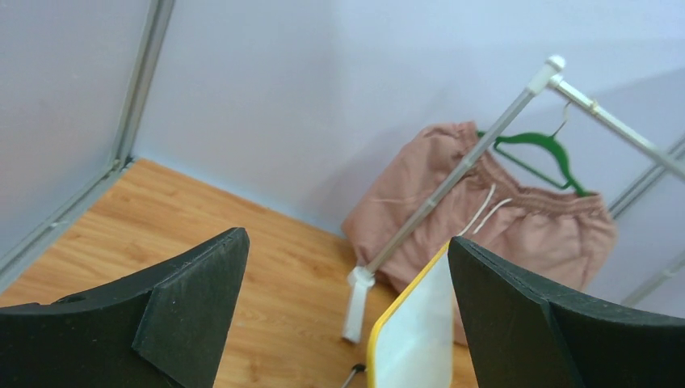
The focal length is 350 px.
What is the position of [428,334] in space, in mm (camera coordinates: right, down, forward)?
(106, 182, 462)

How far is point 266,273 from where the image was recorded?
66.8 cm

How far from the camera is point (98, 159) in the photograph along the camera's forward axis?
26.45 inches

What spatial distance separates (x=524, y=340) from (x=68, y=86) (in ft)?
1.98

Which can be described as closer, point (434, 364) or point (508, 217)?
point (434, 364)

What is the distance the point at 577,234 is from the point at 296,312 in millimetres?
530

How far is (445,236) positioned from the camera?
2.279 ft

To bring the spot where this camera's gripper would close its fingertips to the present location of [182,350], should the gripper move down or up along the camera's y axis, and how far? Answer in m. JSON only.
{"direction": "down", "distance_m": 0.023}

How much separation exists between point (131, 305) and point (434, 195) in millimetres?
634

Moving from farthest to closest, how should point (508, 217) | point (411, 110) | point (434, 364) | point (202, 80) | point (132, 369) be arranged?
point (411, 110)
point (202, 80)
point (508, 217)
point (434, 364)
point (132, 369)

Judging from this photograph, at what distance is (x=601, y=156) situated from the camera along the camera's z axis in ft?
2.66

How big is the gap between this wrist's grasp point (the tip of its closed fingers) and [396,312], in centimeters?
23.9

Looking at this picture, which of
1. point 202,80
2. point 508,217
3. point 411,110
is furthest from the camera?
point 411,110

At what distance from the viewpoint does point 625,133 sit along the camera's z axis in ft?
1.89

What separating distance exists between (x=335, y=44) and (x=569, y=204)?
53.9 centimetres

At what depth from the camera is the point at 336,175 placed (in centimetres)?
84.7

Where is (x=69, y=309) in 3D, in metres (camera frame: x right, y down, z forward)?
(-0.050, 0.020, 0.061)

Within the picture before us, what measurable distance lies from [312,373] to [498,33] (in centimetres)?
74.0

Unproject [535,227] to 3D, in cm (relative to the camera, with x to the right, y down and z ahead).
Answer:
(34.6, 5.5, 64.1)

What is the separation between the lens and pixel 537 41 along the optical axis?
733 mm

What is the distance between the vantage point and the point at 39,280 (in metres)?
0.45

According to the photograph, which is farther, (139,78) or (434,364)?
(139,78)

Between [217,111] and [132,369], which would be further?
[217,111]

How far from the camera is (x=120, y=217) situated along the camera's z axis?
59.6 cm

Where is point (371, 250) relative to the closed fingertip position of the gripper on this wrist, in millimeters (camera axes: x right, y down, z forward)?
(49, 97, 608)

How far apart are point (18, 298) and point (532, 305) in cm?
56.6

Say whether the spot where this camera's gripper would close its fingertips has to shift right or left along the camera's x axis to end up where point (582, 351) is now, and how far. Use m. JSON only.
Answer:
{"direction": "right", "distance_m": 0.044}
